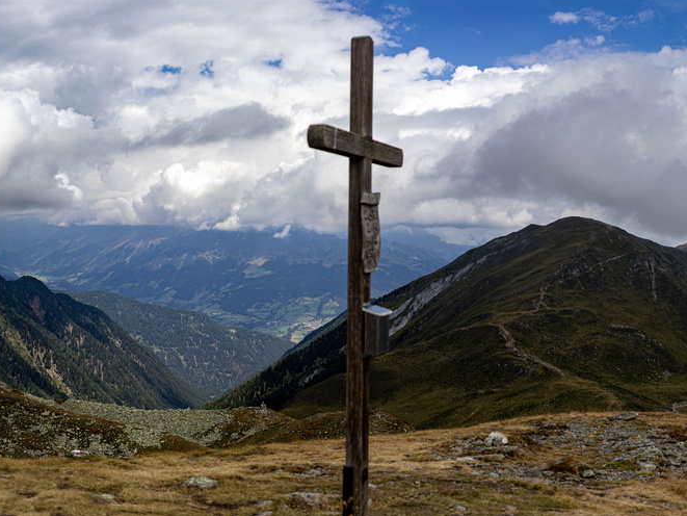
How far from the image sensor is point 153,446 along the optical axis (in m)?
62.7

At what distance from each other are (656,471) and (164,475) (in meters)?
20.9

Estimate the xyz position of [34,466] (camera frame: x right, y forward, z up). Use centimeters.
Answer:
(-1233, 3264, -864)

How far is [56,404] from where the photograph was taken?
73.9 meters

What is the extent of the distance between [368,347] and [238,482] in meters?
14.0

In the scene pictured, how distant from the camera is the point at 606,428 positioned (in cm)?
4072

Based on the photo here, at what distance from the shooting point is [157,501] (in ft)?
81.9

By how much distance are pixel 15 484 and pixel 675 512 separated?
2273 centimetres

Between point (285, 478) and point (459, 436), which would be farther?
point (459, 436)

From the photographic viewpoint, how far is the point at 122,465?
3534 centimetres

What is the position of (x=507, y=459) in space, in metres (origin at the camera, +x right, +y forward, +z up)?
(8.04, 33.33, -9.65)

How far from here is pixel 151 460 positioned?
3836cm

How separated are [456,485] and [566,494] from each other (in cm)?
423

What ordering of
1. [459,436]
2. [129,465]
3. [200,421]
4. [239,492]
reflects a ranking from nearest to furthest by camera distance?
1. [239,492]
2. [129,465]
3. [459,436]
4. [200,421]

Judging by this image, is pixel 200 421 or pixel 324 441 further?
pixel 200 421

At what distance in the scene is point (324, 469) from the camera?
32.5 meters

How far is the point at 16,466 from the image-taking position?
32.2 m

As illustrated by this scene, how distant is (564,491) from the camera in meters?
26.0

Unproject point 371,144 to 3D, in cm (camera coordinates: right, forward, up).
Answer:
(82, 1741, 276)

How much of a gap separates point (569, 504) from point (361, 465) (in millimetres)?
9638

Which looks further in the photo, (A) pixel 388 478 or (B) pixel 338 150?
(A) pixel 388 478

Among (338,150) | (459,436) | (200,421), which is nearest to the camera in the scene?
(338,150)

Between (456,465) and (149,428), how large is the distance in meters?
42.7
